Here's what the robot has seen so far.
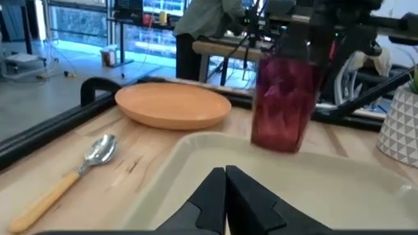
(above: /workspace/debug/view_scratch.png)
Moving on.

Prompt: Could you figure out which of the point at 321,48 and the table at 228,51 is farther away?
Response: The table at 228,51 sits farther back.

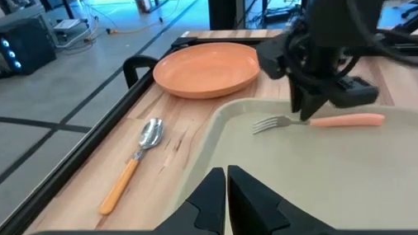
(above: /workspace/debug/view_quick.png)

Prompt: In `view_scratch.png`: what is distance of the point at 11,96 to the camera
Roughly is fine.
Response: I'd say 2.8 m.

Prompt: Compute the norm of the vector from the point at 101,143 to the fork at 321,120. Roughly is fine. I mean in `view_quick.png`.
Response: Just about 0.4 m.

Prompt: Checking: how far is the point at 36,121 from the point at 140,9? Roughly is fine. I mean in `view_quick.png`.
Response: Just about 2.8 m.

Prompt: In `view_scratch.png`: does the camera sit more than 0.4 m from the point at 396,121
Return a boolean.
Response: True

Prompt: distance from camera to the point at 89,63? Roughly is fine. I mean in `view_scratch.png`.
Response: I'd say 4.4 m.

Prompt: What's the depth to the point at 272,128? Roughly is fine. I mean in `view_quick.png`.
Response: I'd say 0.5 m.

